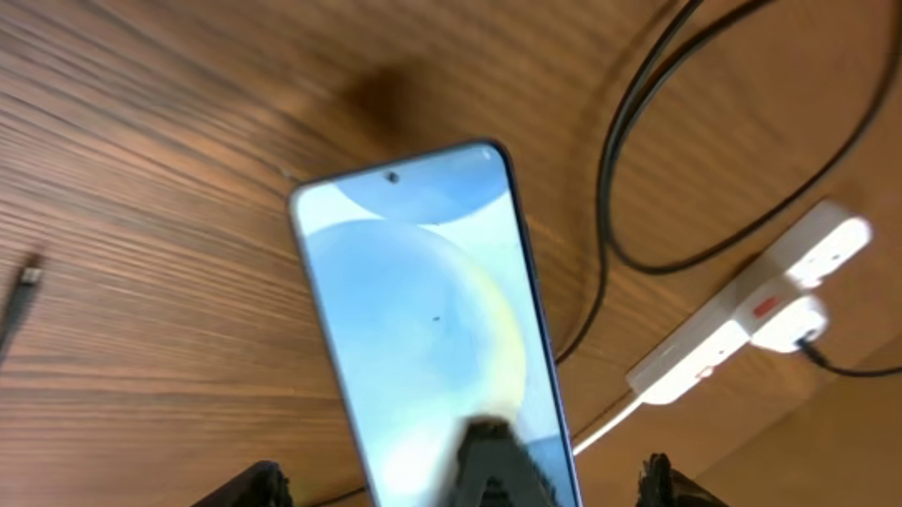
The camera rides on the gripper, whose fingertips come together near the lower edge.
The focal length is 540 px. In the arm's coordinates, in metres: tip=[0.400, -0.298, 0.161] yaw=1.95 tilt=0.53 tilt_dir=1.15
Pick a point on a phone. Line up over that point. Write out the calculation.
Phone: pixel (409, 226)
Spot straight below the gripper: (300, 83)
Offset right in the picture ≈ 0.018 m
Offset up in the picture ≈ -0.019 m
Picture right, in the arm's axes = (cos(yaw), sin(yaw)) = (cos(1.95), sin(1.95)) = (-0.370, 0.929)
Picture up, in the arm's axes = (-sin(yaw), cos(yaw)) = (-0.929, -0.370)
Move = offset right * picture right + offset up * picture up = 0.018 * (-0.370, 0.929) + (-0.019) * (-0.929, -0.370) = (0.011, 0.024) m
Target = tip + move = (0.400, -0.298) + (0.011, 0.024) = (0.411, -0.274) m
Length of the move = sqrt(0.011^2 + 0.024^2) = 0.026 m
Lined up to begin with (within 0.02 m)? 0.026 >= 0.02, so no
